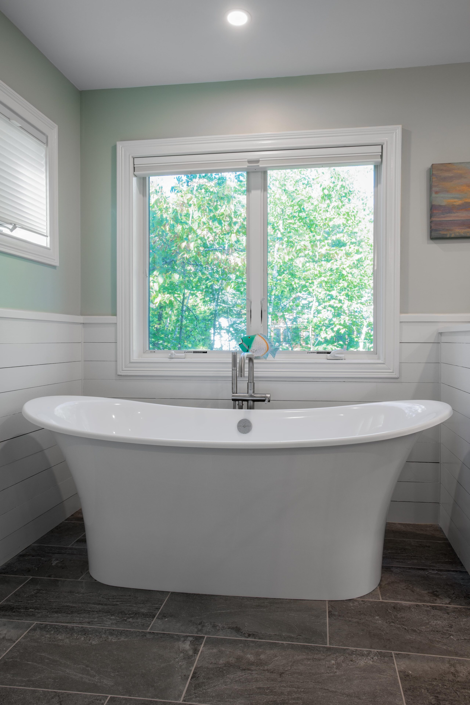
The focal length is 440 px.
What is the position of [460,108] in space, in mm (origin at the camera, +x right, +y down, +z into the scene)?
(1241, -1345, 2400)

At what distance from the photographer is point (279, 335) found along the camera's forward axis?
2.68 metres

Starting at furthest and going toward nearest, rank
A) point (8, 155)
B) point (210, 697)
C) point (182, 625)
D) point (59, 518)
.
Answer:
point (59, 518), point (8, 155), point (182, 625), point (210, 697)

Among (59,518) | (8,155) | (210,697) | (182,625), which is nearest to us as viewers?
(210,697)

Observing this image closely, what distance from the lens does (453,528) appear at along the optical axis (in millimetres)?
2193

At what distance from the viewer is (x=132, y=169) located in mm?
2652

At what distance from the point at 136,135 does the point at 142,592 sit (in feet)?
8.10

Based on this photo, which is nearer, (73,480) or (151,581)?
(151,581)

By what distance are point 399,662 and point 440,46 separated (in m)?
2.77

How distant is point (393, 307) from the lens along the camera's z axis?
96.6 inches

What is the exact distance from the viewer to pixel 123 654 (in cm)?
142

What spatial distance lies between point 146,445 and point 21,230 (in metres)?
1.31

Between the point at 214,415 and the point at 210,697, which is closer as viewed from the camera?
the point at 210,697

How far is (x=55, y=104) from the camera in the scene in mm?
2451

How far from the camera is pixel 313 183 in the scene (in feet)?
8.61

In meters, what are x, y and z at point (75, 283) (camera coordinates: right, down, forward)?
(-0.98, -0.42, 2.68)

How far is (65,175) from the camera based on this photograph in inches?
101

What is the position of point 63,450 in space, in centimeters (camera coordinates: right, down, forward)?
(-69, 39, 176)

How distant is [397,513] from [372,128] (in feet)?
7.13

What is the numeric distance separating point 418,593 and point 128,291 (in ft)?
7.02

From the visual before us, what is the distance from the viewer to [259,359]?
8.55 ft

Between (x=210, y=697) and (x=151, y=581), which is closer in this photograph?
(x=210, y=697)

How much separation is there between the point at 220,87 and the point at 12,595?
2.78 metres
